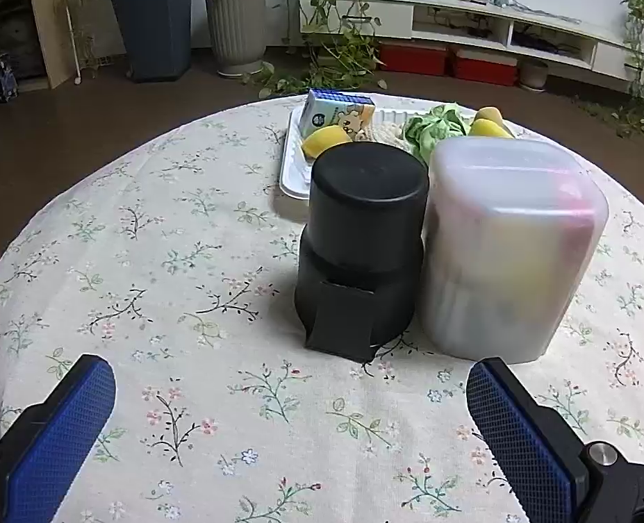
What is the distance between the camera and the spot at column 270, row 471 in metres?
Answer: 0.22 m
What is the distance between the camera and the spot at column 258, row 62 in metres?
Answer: 1.84 m
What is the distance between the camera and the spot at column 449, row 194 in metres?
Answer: 0.22 m
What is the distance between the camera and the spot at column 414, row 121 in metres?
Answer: 0.42 m
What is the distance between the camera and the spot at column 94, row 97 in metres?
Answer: 1.77 m
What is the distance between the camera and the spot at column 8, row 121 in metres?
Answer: 1.65 m
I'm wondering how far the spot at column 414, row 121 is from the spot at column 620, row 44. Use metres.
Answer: 2.05 m
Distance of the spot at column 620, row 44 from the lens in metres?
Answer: 1.57 m
